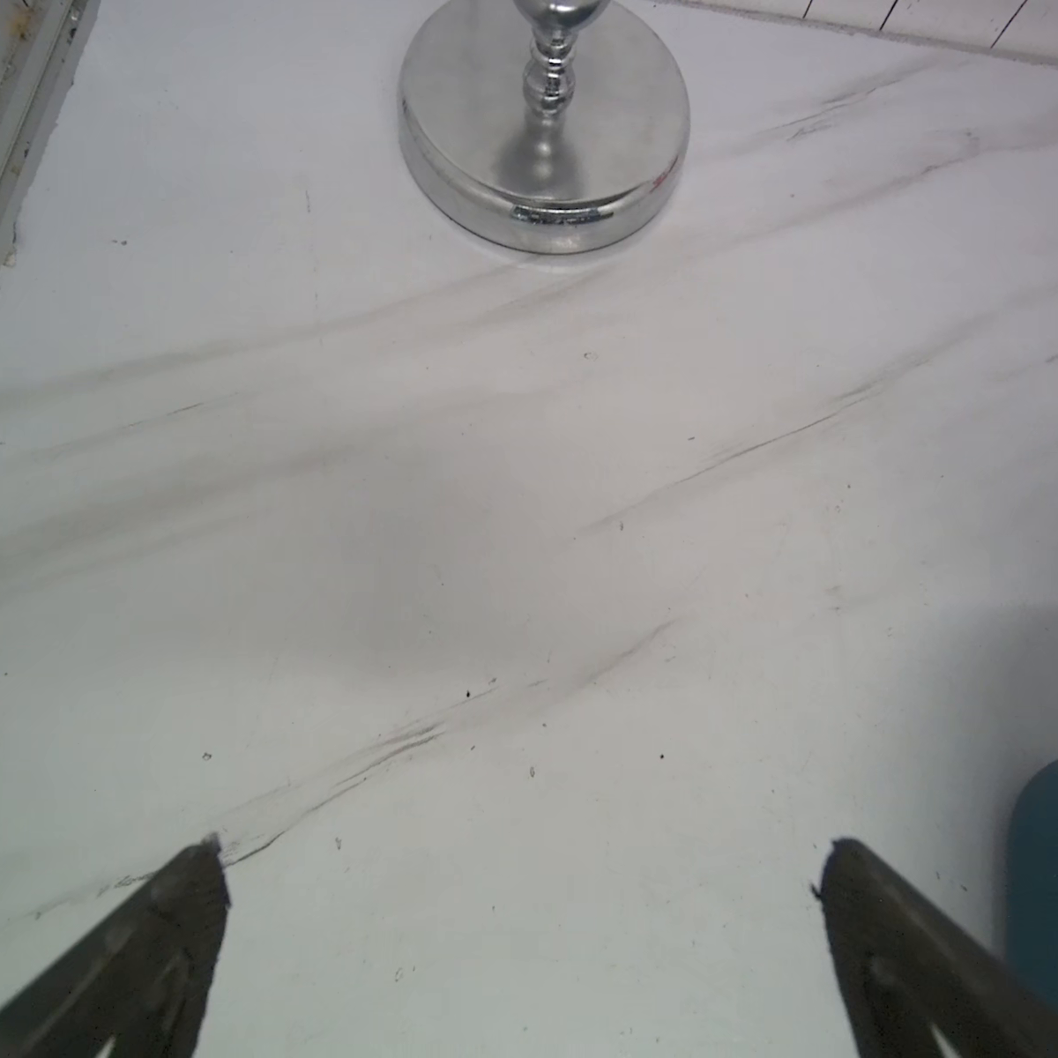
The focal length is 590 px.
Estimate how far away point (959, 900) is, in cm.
22.0
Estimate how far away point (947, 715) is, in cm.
23.9
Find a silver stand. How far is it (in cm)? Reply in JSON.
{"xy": [544, 130], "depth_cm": 28.1}
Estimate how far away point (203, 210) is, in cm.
27.8
